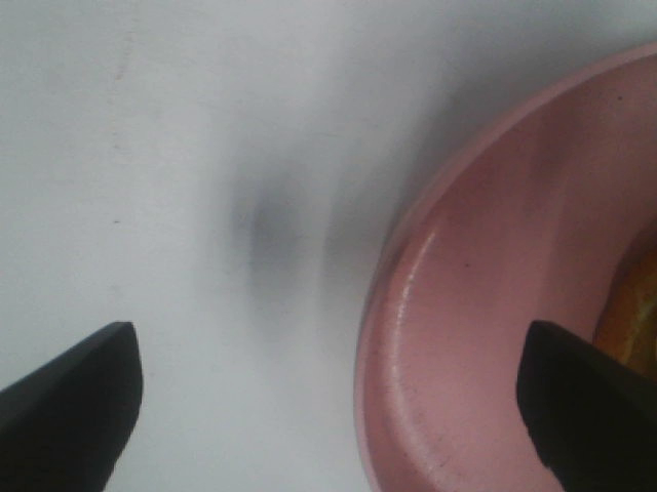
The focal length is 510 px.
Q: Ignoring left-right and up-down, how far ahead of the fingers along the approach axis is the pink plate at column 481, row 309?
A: Roughly 5.9 cm.
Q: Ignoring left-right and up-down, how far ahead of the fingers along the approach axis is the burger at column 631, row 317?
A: Roughly 5.3 cm.
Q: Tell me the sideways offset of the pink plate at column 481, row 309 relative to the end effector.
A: It comes to 5.6 cm to the right.
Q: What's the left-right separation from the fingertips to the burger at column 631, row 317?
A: Maybe 10.6 cm to the right.
